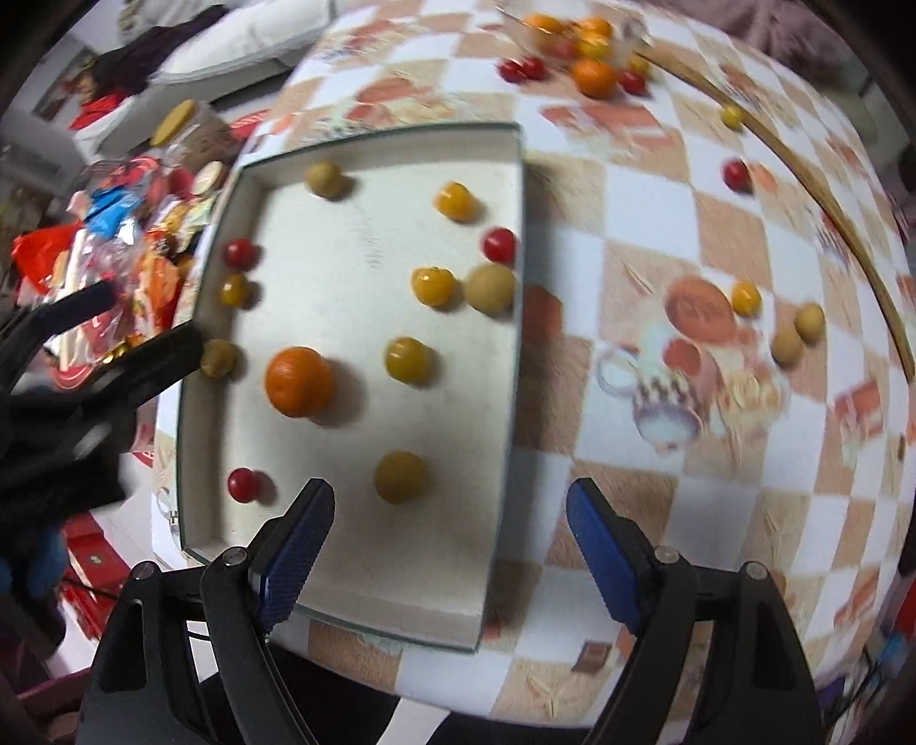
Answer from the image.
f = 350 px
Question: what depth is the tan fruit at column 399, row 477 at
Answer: 16.4 centimeters.

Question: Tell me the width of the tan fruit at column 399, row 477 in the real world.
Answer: 2.6 centimeters.

